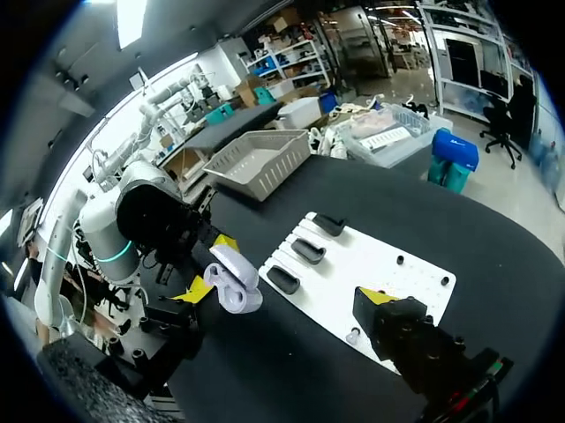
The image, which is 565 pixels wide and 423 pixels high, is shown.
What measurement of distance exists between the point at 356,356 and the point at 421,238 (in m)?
0.209

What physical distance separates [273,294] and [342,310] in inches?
4.77

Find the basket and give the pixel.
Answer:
(259, 161)

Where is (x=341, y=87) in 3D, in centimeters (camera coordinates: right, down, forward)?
(101.3, -248.3, 269.3)

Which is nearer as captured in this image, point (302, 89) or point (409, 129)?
point (409, 129)

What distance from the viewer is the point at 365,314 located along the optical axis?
8.4 cm

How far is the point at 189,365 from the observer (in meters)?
0.248

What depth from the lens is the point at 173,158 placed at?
250.5cm

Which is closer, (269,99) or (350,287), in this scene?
(350,287)

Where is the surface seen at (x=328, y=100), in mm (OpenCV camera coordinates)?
(724, -2080, 2639)

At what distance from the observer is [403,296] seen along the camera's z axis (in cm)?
20.3

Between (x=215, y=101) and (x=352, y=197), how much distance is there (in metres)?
1.410

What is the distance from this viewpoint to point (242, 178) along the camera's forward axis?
608 mm

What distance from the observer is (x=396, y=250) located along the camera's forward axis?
0.249 meters

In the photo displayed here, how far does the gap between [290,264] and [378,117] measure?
2.689 feet

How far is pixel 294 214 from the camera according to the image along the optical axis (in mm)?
398

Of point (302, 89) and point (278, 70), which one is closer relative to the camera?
point (302, 89)

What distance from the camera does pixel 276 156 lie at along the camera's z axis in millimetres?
433
